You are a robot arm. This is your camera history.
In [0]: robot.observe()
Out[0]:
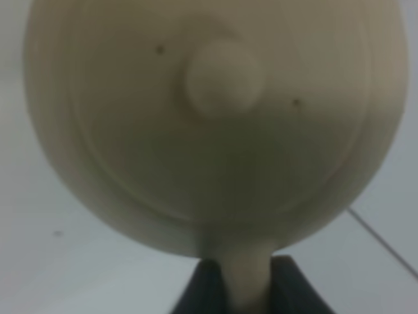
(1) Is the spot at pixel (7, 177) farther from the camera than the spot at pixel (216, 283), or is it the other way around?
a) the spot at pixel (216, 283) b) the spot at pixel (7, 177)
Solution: b)
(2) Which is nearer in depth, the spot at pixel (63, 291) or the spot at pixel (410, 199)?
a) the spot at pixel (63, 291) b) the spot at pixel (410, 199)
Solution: a)
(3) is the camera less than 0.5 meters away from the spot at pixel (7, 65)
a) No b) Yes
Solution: b)
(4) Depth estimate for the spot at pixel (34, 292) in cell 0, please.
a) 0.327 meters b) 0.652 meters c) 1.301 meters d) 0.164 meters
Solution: a)
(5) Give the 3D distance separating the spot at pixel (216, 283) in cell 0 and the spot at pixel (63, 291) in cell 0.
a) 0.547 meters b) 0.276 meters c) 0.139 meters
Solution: b)
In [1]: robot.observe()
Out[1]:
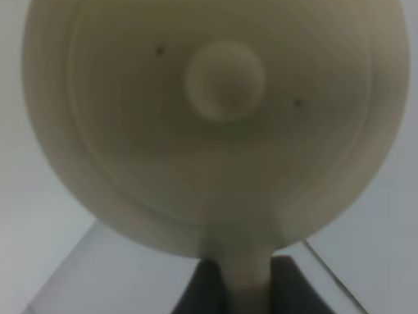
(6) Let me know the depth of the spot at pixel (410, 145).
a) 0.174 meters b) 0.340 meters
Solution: b)
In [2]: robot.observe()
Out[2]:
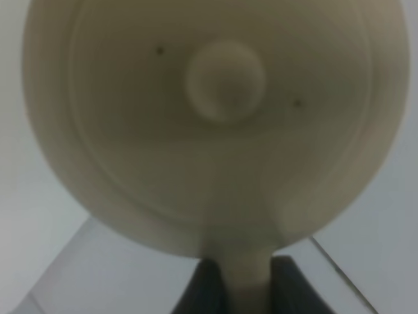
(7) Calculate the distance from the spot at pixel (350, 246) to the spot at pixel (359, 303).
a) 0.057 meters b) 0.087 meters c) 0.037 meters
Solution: a)
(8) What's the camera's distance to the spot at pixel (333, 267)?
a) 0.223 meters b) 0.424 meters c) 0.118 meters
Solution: b)
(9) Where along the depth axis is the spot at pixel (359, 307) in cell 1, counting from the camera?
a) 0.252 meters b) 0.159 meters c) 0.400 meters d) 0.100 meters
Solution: c)
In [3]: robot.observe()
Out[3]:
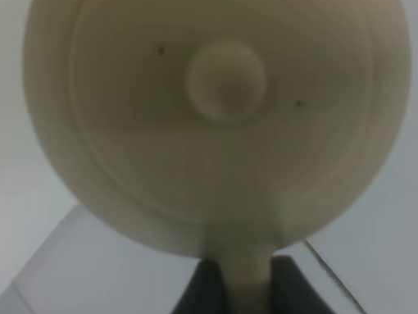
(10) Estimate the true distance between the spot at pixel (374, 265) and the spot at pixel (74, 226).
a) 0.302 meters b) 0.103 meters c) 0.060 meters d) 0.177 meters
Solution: a)
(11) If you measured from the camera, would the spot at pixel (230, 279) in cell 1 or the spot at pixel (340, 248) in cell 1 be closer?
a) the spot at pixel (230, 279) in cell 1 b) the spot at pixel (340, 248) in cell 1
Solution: a)
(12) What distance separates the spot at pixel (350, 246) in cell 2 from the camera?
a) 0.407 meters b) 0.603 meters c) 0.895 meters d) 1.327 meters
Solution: a)
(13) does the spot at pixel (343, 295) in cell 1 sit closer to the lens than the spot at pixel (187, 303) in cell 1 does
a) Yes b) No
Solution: b)
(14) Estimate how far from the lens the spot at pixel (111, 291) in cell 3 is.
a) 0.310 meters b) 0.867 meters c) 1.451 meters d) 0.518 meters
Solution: d)
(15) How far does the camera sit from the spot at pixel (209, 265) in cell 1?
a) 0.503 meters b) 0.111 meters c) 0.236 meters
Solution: b)
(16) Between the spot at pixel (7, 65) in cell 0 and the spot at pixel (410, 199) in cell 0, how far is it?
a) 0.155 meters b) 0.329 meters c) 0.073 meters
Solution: b)
